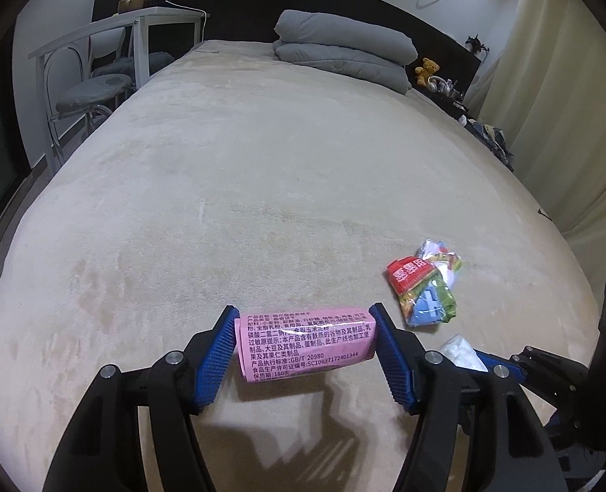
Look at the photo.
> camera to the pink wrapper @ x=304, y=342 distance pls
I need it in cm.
9.8
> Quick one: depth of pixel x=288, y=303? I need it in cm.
17.6
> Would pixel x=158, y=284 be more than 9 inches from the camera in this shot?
no
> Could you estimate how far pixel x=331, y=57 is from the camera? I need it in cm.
85.0
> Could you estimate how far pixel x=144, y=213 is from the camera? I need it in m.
0.183
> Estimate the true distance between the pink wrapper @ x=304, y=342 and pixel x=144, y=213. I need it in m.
0.178
